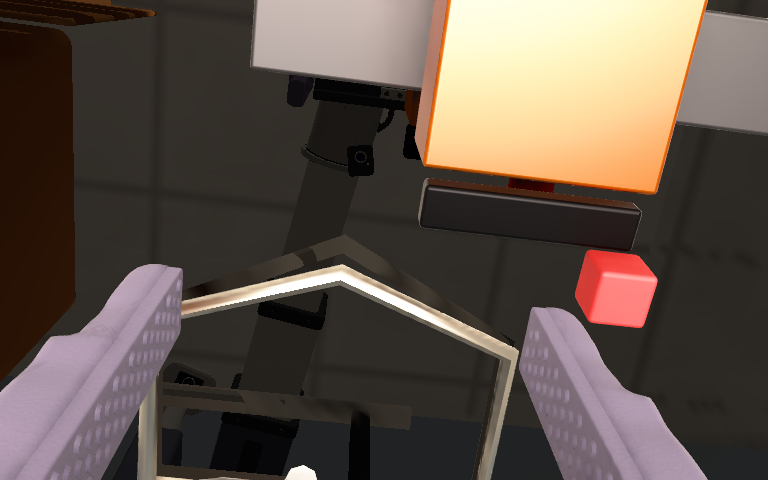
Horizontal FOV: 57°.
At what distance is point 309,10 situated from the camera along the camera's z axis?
301mm

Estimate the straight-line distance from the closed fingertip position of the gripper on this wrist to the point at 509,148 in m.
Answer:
0.119

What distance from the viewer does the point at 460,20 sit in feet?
0.803

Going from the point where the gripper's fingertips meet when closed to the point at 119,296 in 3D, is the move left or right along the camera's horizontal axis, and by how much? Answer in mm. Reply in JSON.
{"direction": "left", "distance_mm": 47}

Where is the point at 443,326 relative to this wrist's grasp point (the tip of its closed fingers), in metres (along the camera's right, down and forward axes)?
(0.035, 0.023, 0.173)

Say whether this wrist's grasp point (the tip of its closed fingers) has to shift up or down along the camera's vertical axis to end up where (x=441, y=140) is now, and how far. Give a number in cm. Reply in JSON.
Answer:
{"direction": "up", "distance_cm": 5.5}

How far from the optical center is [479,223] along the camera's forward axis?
27.3cm

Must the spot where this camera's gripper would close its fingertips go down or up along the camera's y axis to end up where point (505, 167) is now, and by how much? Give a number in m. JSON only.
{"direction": "up", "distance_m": 0.046}

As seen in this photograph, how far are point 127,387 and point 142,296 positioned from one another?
0.025 meters

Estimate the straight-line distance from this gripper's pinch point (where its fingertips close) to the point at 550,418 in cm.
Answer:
5.0

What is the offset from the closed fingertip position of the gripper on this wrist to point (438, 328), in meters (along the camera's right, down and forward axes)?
(0.033, 0.024, 0.174)

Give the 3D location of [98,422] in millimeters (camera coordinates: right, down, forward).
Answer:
(-45, 29, 112)

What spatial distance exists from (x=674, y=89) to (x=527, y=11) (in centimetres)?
6.1

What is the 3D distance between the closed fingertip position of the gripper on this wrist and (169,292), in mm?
43

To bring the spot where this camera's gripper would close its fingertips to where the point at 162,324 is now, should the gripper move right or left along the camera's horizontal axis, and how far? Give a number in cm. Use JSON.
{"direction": "left", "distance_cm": 3.9}

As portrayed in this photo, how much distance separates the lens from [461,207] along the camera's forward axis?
270 millimetres

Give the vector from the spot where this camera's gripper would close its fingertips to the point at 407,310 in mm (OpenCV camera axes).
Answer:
(18, 15, 166)

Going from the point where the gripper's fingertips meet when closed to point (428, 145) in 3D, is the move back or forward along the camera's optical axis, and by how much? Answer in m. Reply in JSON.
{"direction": "forward", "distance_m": 0.092}

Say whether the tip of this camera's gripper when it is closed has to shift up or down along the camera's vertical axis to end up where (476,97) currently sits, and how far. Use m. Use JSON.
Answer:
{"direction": "up", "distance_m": 0.070}

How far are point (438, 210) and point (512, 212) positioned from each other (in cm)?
2.8
